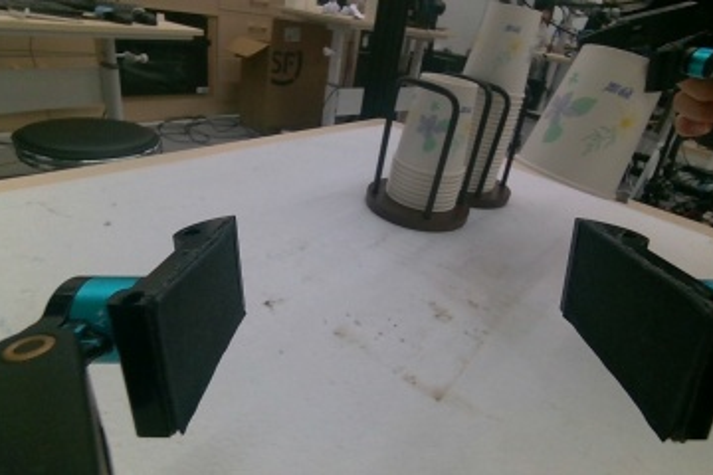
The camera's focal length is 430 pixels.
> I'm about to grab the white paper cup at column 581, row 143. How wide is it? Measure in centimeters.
5.6 cm
